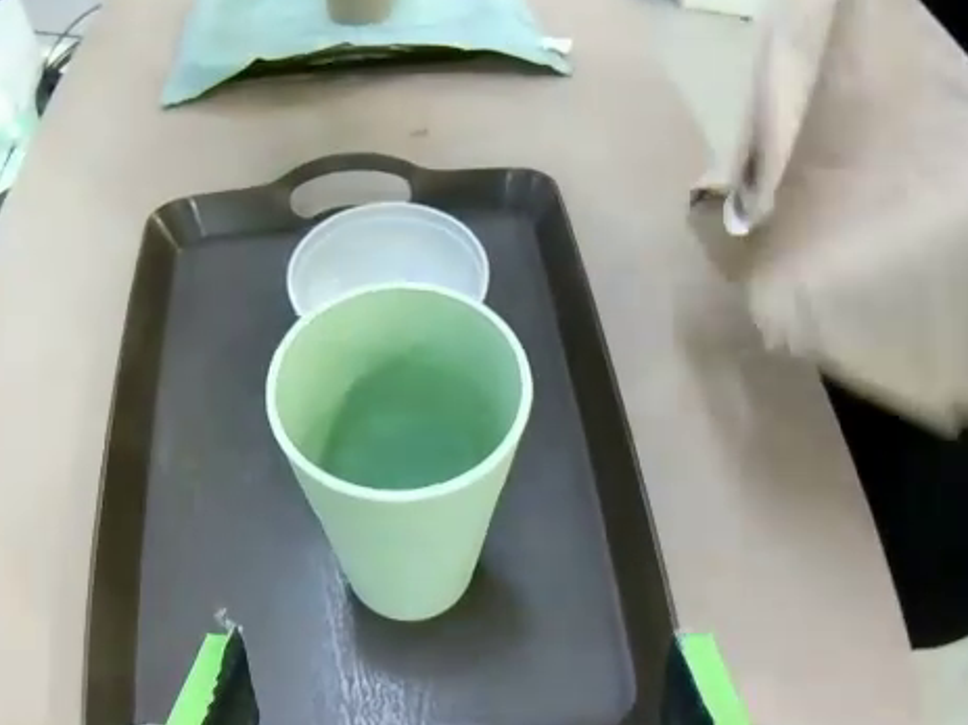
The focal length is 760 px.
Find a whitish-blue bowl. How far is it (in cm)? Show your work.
Pixel: (375, 245)
Edge pixels: (289, 263), (481, 247)
Size in the image = √((481 − 289)² + (263 − 247)²) = 193 px
True size ≈ 11.0 cm
Depth = focal length × true size / size in the image = 760 × 11.0 / 193 = 43.3 cm
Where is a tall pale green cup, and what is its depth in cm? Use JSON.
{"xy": [396, 439], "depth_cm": 33.9}
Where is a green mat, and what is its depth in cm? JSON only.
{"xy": [375, 30], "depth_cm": 64.7}
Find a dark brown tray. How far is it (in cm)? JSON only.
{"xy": [189, 540], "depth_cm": 38.9}
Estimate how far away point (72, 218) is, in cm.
52.9
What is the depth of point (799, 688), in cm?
35.0
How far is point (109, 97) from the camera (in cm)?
61.9
